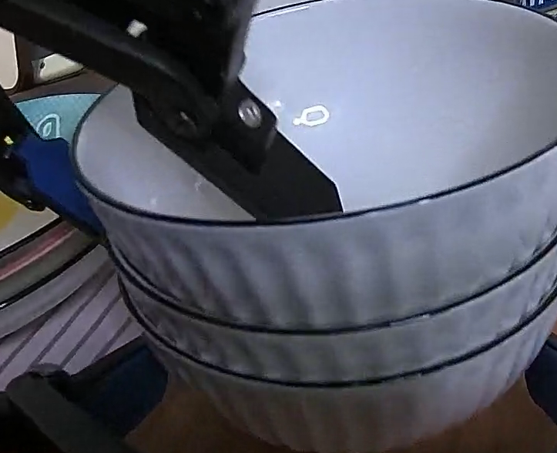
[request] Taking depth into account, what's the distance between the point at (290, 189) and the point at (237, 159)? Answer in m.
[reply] 0.013 m.
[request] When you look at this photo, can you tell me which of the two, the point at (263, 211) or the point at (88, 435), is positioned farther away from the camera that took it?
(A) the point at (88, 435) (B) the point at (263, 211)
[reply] (B)
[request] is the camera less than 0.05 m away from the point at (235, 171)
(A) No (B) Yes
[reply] (A)
